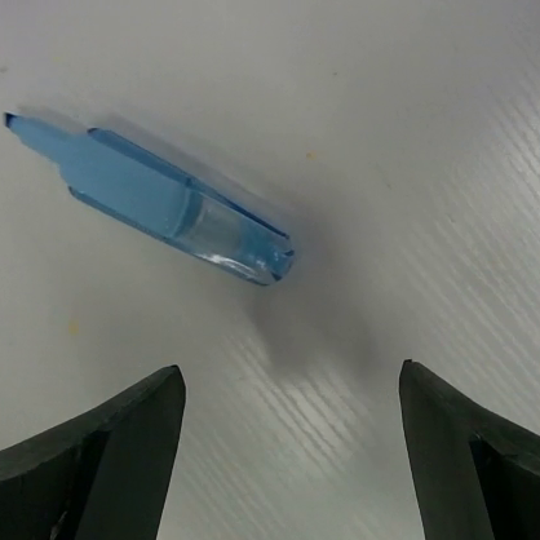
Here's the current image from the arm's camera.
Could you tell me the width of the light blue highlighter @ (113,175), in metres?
0.025 m

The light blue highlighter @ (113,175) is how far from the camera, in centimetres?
17.1 cm

